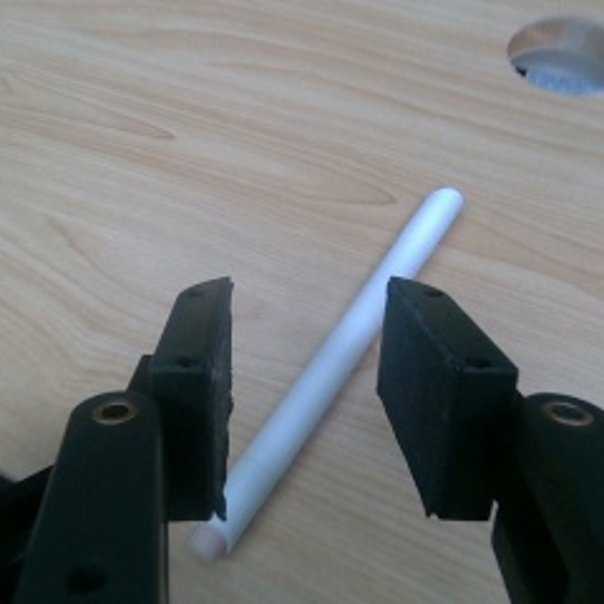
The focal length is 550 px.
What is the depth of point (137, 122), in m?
0.243
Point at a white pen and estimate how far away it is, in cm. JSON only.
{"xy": [288, 426], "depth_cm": 16.2}
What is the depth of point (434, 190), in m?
0.209
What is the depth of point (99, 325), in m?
0.196
